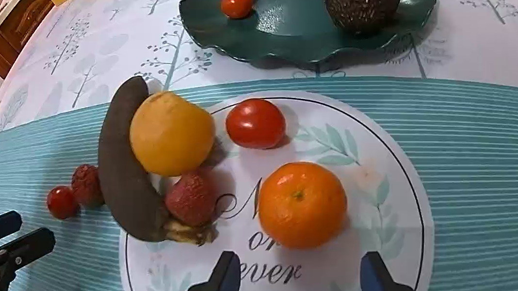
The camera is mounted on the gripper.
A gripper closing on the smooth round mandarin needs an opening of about 1.8 inches.
